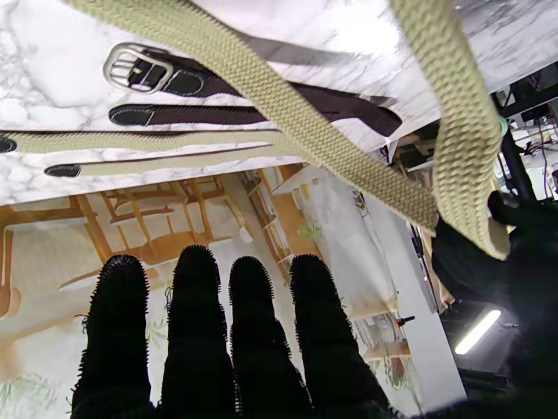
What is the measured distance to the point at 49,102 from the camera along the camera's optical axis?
24.5 cm

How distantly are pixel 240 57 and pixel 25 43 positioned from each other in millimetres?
134

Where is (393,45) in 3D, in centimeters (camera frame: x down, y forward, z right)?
(-17.8, 35.1, 12.4)

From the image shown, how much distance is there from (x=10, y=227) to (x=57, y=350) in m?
0.215

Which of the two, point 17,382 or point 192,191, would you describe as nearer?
point 17,382

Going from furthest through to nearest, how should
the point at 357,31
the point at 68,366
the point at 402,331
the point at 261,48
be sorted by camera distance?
the point at 402,331 > the point at 68,366 > the point at 357,31 > the point at 261,48

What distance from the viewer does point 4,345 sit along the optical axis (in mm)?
441

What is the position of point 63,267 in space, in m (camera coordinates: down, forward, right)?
(0.100, 0.534, -0.374)

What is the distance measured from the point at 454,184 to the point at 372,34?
0.689ft

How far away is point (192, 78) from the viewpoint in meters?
0.261

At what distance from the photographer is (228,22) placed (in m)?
0.229

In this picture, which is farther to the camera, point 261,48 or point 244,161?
point 244,161

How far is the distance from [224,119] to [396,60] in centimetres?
22.0

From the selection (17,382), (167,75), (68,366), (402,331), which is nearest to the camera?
(167,75)

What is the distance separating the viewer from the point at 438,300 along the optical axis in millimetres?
2154

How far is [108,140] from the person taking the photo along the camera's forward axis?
0.330 metres

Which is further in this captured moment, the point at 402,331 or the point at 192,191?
the point at 402,331

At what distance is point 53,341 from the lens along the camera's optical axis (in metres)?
0.482

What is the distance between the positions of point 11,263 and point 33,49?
443 mm

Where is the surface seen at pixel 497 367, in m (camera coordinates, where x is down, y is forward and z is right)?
(1.462, 2.971, 2.019)

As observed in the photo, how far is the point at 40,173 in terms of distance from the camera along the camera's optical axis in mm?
361

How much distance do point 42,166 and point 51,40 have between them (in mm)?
209

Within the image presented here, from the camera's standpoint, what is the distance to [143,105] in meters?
0.294
